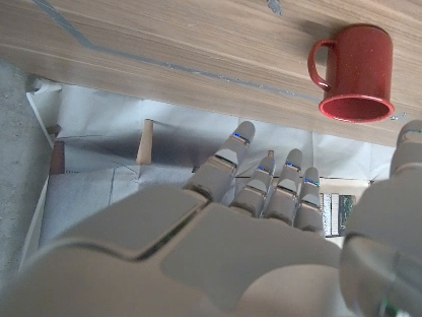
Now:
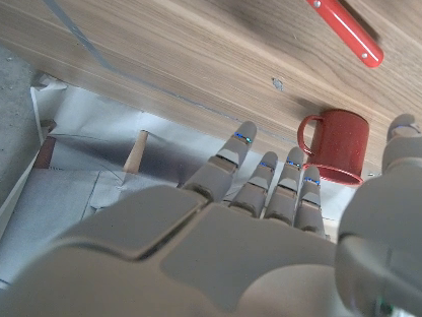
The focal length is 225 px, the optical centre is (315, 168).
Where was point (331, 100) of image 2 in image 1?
[342, 11]
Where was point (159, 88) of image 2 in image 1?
[149, 60]
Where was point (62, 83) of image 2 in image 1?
[56, 84]
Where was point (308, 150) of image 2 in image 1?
[324, 83]
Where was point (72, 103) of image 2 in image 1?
[71, 103]
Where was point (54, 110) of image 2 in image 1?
[55, 113]
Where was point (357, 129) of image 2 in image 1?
[379, 45]
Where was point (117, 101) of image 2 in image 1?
[114, 92]
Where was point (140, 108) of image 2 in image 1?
[139, 95]
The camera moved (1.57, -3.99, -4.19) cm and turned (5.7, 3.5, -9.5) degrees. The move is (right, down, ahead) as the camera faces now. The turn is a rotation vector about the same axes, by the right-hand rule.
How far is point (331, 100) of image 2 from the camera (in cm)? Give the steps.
Same point in image 1: (342, 11)
Lens distortion: small, but non-square pixels can throw off triangulation
Depth by eye ≈ 29.8 cm
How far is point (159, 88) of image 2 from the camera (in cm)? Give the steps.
Same point in image 1: (149, 60)
Lens distortion: small, but non-square pixels can throw off triangulation
Depth by eye ≈ 43.2 cm
